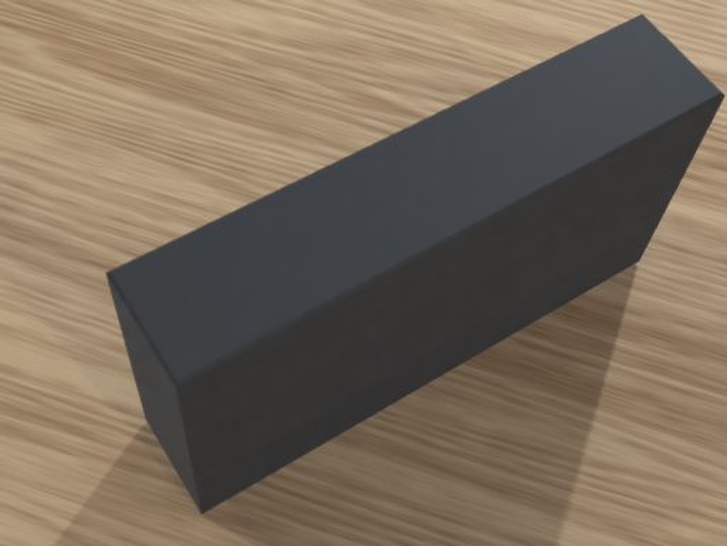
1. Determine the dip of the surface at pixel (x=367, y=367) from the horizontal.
90°
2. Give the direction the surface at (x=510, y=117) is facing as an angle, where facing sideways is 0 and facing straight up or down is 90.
90°
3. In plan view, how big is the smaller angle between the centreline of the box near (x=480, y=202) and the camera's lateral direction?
33°
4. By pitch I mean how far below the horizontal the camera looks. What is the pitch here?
59°
